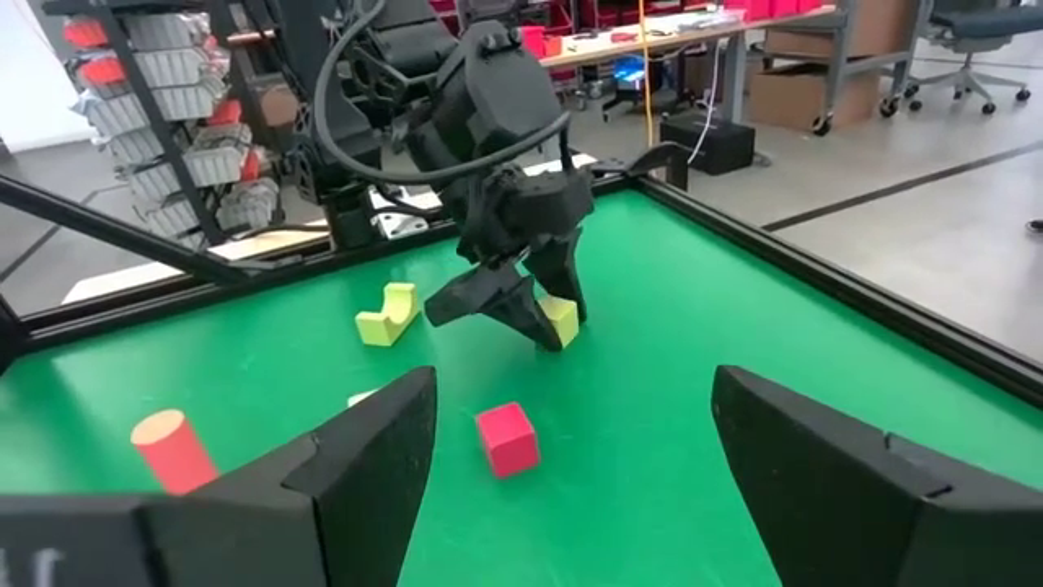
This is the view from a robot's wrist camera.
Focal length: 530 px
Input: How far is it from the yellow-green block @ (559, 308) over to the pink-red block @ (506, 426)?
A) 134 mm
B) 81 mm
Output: A) 134 mm
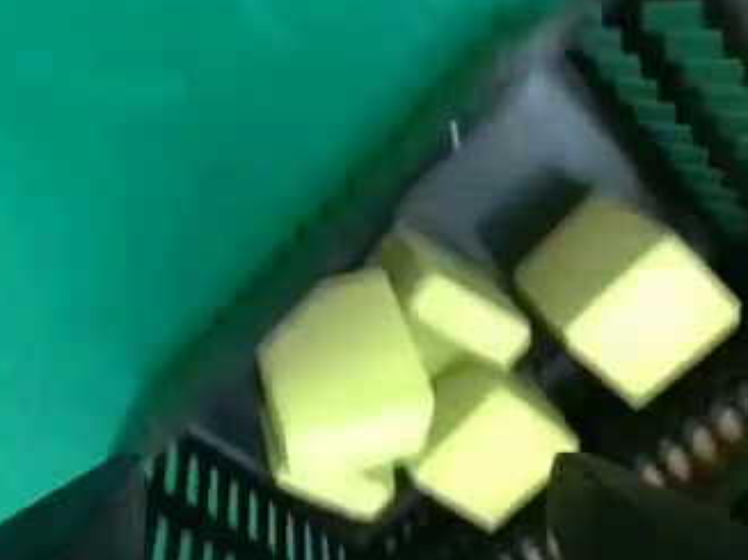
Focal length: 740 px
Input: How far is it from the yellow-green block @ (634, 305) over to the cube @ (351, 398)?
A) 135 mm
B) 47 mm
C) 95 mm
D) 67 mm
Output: D) 67 mm
